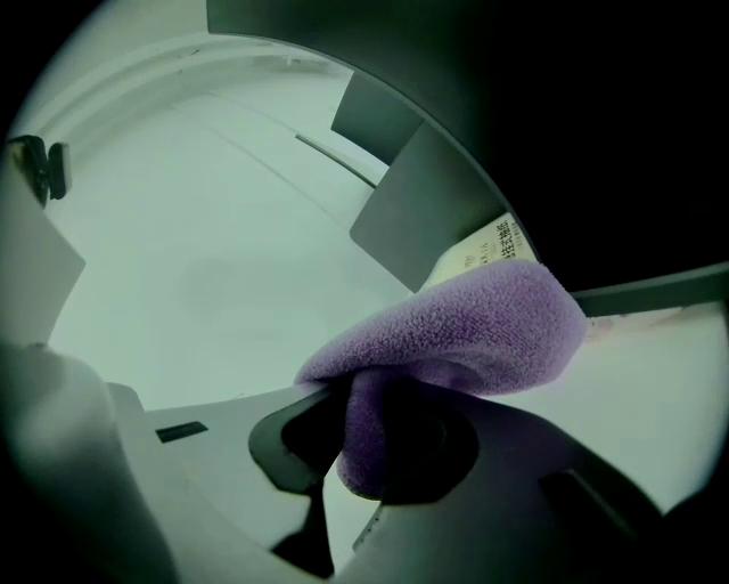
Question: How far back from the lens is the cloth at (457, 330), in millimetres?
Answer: 74 millimetres.

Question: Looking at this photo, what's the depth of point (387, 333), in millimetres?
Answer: 85 millimetres.

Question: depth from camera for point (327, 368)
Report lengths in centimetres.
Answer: 9.3 centimetres.

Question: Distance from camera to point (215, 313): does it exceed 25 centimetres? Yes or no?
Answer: Yes.

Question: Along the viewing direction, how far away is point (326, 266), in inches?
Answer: 22.3 inches.

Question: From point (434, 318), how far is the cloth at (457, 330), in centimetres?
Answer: 1.2 centimetres.

